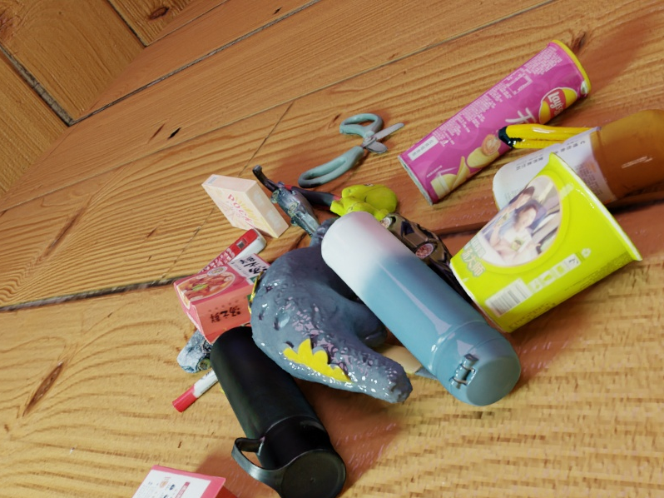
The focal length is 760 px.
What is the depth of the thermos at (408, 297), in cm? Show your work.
Opposite edges: (333, 223), (506, 395)
True span across the view ≈ 20.9 cm
Span in pixels = √((506 - 333)² + (395 - 223)²) = 244 px
Distance = focal length × true span / span in pixels = 760 × 20.9 / 244 = 65.1 cm
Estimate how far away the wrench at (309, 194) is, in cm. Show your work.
Opposite edges: (252, 171), (332, 202)
True span across the view ≈ 11.8 cm
Span in pixels = √((332 - 252)² + (202 - 171)²) = 86 px
Distance = focal length × true span / span in pixels = 760 × 11.8 / 86 = 104.3 cm
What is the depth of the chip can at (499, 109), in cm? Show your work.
Opposite edges: (412, 180), (579, 60)
True span across the view ≈ 22.9 cm
Span in pixels = √((579 - 412)² + (180 - 60)²) = 206 px
Distance = focal length × true span / span in pixels = 760 × 22.9 / 206 = 84.5 cm
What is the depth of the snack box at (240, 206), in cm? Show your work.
Opposite edges: (223, 175), (272, 237)
True span across the view ≈ 11.5 cm
Span in pixels = √((272 - 223)² + (237 - 175)²) = 79 px
Distance = focal length × true span / span in pixels = 760 × 11.5 / 79 = 110.6 cm
